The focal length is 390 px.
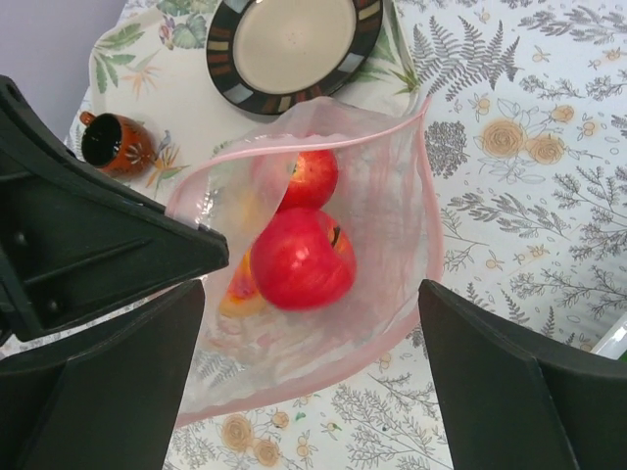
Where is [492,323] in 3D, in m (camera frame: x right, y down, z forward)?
(0.046, 0.022, 0.098)

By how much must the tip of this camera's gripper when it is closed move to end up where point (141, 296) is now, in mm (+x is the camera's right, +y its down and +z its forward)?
(-75, 6, 21)

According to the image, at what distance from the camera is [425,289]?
14.0 cm

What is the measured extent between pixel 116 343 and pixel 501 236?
367 millimetres

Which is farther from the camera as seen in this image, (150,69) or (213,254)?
(150,69)

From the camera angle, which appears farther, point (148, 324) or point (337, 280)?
point (337, 280)

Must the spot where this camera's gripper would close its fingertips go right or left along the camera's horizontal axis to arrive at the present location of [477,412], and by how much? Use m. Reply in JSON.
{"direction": "right", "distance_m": 0.042}

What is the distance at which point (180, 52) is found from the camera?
21.26 inches

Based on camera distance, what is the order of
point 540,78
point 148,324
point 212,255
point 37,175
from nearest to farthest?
point 148,324, point 37,175, point 212,255, point 540,78

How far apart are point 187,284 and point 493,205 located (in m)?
0.333

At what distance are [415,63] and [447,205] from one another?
0.167 m

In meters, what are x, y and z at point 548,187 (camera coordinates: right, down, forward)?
(0.224, -0.050, 0.365)

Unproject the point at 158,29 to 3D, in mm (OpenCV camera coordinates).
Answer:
(-230, -309, 562)

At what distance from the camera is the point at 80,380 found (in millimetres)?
71

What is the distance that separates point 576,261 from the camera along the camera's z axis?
34.8 cm

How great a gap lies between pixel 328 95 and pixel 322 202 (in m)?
0.148

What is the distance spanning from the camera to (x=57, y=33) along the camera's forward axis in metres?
0.574

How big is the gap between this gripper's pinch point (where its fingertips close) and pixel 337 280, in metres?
0.124

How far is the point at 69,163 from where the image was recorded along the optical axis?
15.7cm

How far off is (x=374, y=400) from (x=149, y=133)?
1.481ft

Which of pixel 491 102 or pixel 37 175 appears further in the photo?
pixel 491 102

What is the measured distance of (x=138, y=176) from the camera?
1.735 feet

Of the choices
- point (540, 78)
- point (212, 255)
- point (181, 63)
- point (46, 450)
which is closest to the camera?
point (46, 450)

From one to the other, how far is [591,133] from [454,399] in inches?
14.33

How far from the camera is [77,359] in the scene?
2.87 inches

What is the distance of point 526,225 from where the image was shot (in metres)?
0.367

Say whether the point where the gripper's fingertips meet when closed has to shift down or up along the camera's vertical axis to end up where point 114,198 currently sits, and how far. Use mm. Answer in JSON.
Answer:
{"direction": "up", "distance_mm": 36}
